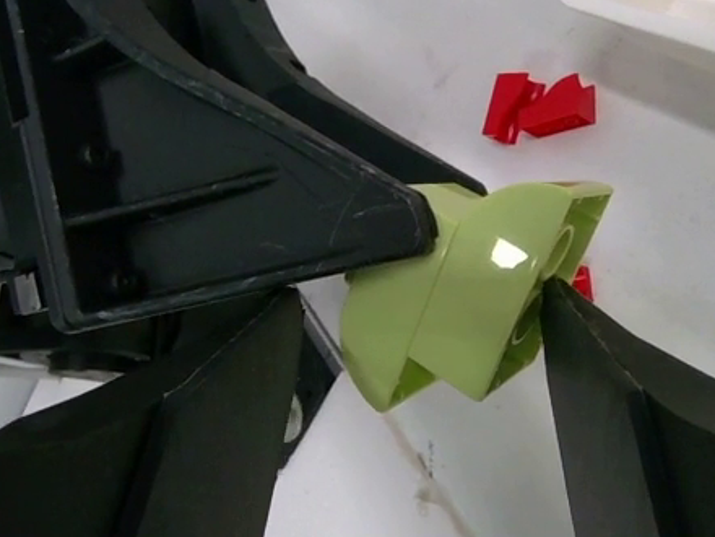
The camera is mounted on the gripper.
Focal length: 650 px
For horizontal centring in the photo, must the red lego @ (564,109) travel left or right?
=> Left.
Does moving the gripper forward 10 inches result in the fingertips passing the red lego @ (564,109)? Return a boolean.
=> True
